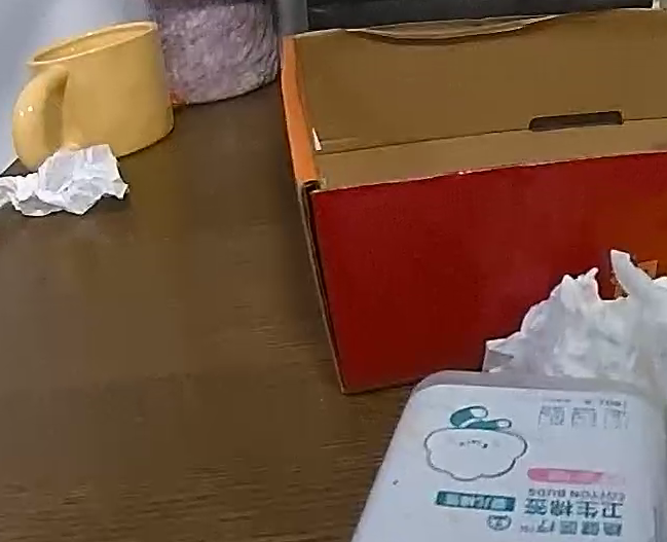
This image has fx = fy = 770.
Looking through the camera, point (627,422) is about 150 millimeters away.
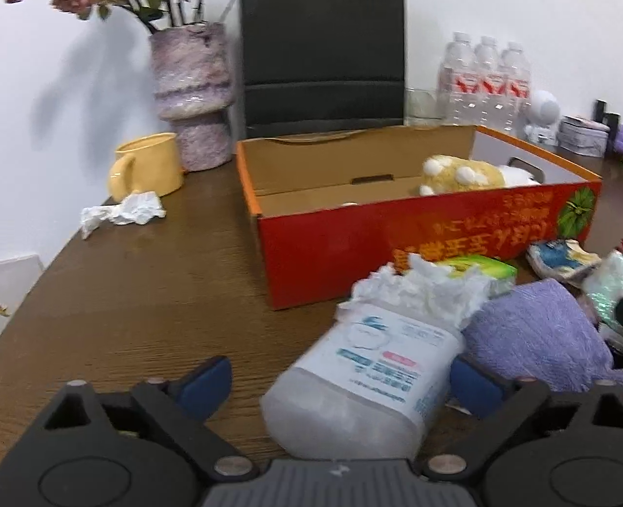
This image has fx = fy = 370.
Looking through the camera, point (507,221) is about 261 millimeters away.
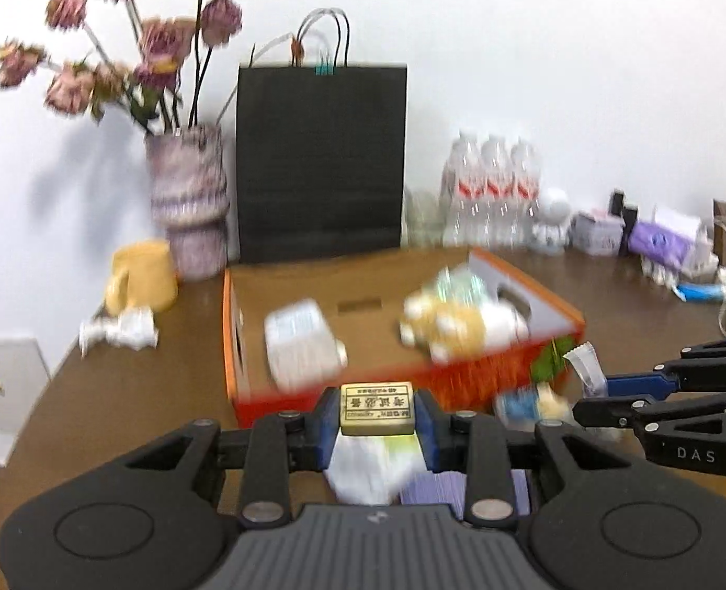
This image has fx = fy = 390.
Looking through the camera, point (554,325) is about 386 millimeters away.
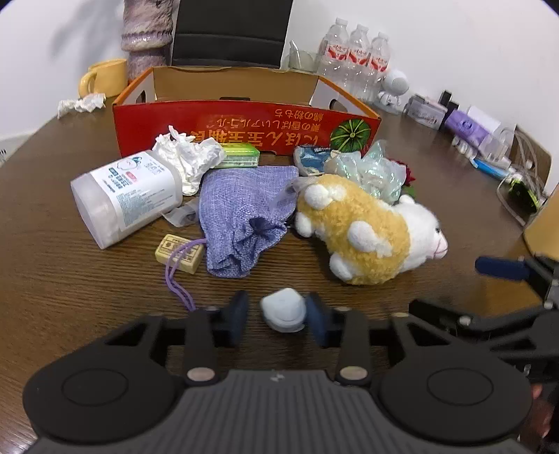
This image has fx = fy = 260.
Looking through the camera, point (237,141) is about 291 millimeters away.
